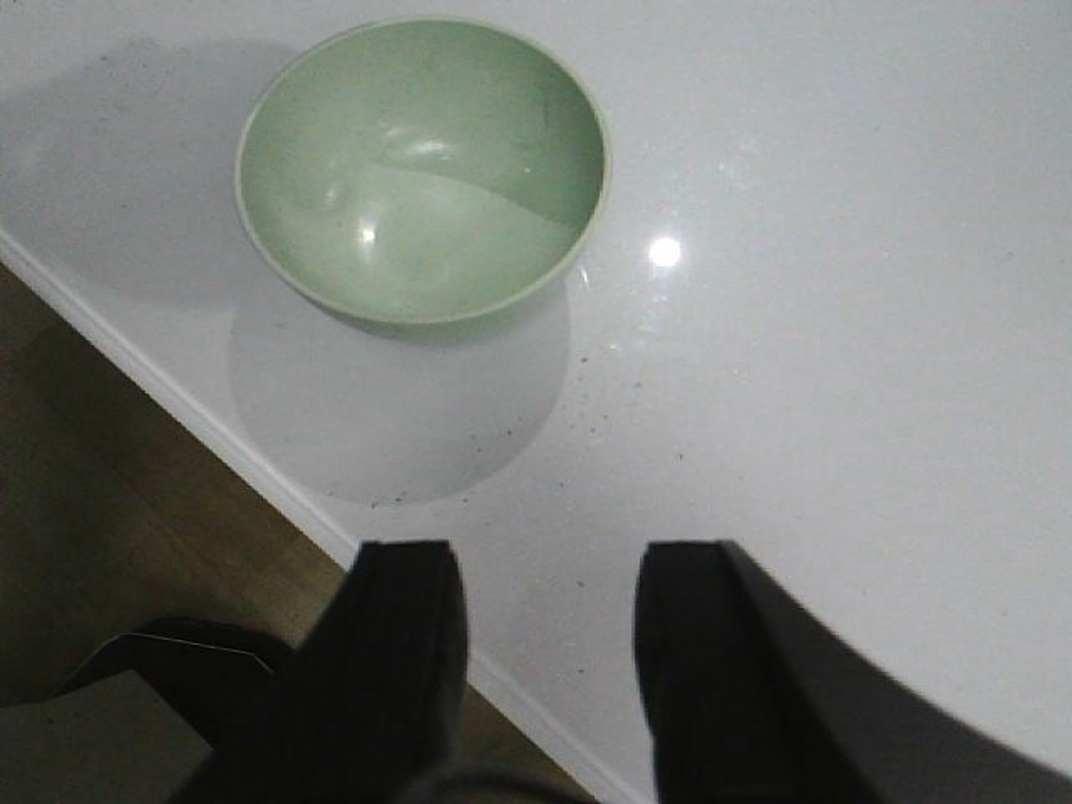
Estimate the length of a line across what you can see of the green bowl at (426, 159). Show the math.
Real size ≈ 12.8 cm
Edges: (237, 170), (607, 170)
Apparent size = 607 - 237 = 370 px
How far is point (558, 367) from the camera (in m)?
0.332
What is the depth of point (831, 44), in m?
0.403
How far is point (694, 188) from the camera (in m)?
0.368
